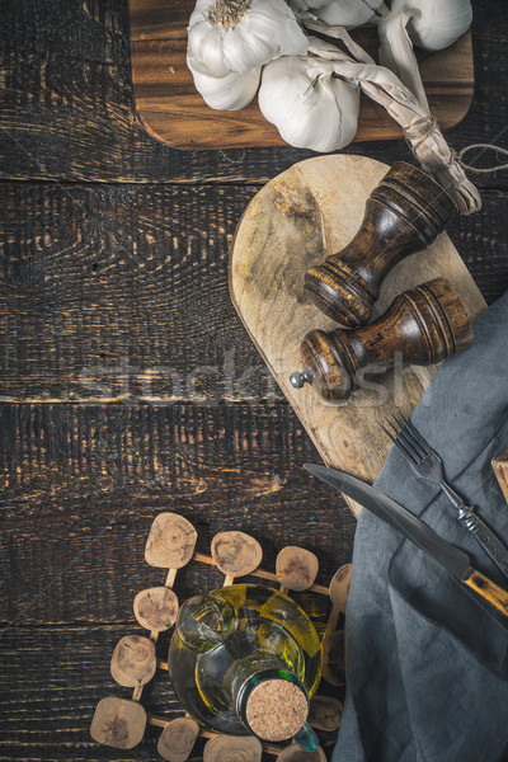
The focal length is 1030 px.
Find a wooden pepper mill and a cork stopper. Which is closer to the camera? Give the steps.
Wooden pepper mill: at (381, 340), depth ~ 62.1 cm
Cork stopper: at (276, 710), depth ~ 55.1 cm
Compare the depths: 55.1 < 62.1
Answer: cork stopper
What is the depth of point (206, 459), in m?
0.686
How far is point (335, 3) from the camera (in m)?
0.650
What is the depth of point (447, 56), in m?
0.688
